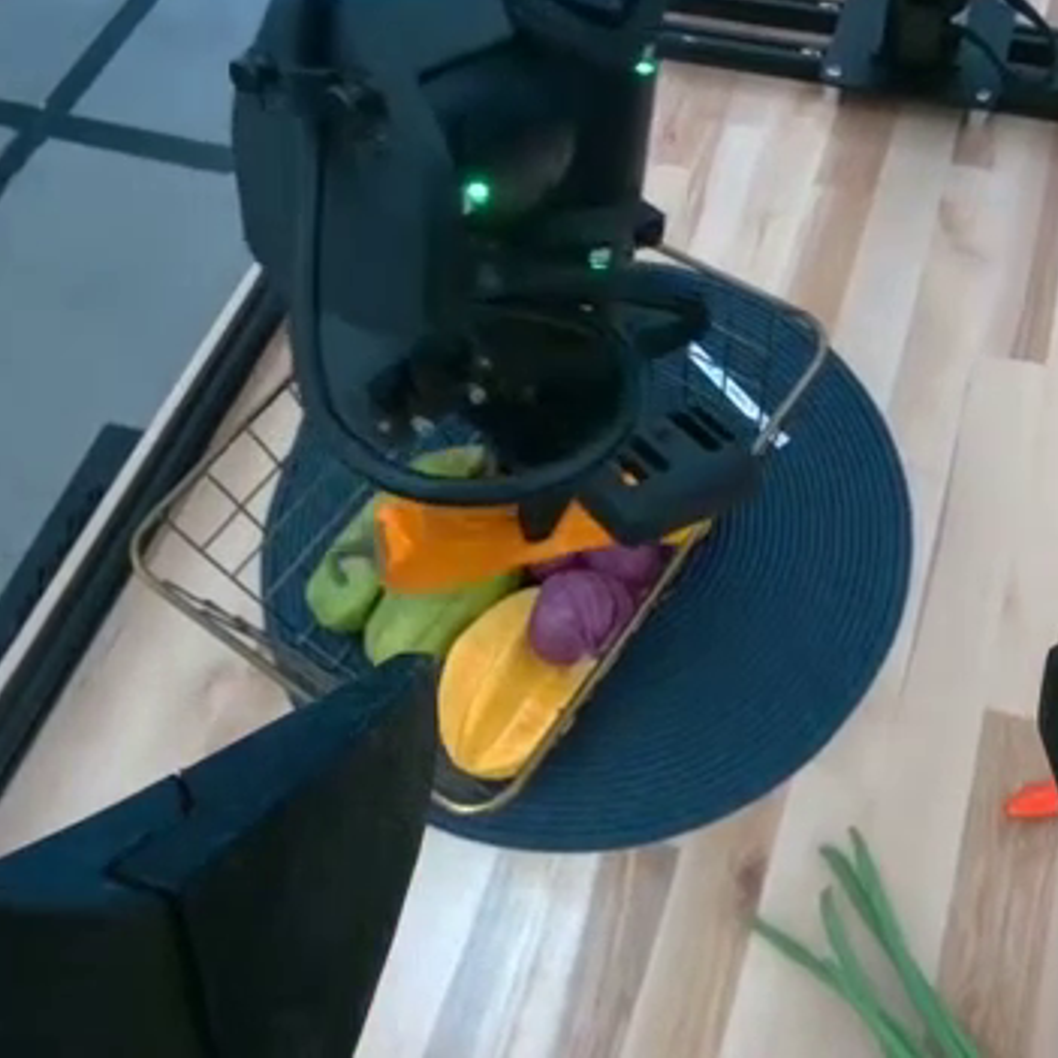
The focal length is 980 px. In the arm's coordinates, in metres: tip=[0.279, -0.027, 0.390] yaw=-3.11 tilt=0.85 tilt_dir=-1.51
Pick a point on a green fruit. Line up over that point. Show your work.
Green fruit: at (414, 625)
Spot straight below the gripper: (700, 975)
Error right in the image: about -0.144 m
Error up in the image: about 0.162 m
Image right, in the arm's axes = (cos(yaw), sin(yaw)) = (cos(-3.11), sin(-3.11)) = (-1.000, -0.032)
Image up, in the arm's axes = (-sin(yaw), cos(yaw)) = (0.032, -1.000)
Move = error right * image right + error up * image up = -0.144 * (-1.000, -0.032) + 0.162 * (0.032, -1.000) = (0.149, -0.157) m
Target = tip + move = (0.279, -0.027) + (0.149, -0.157) = (0.428, -0.184) m
Length of the move = sqrt(0.149^2 + (-0.157)^2) = 0.216 m
Lined up already (within 0.02 m)? 0.216 >= 0.02, so no
